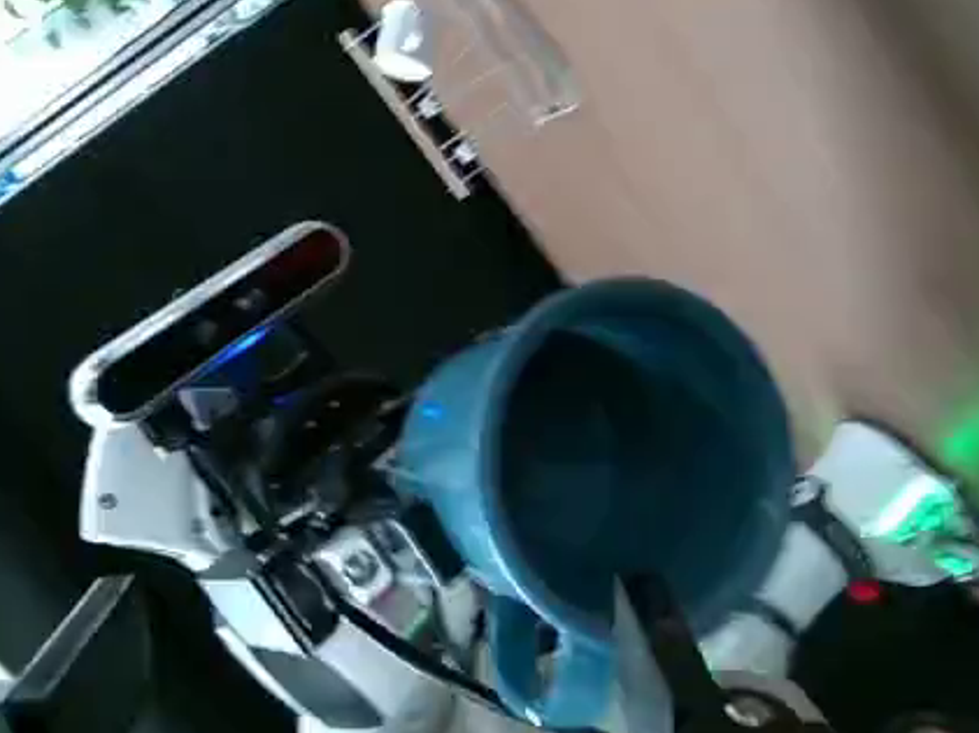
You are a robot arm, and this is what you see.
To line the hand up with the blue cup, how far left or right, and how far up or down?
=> right: 0.050 m / up: 0.001 m
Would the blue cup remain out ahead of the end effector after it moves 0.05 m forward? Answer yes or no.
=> yes
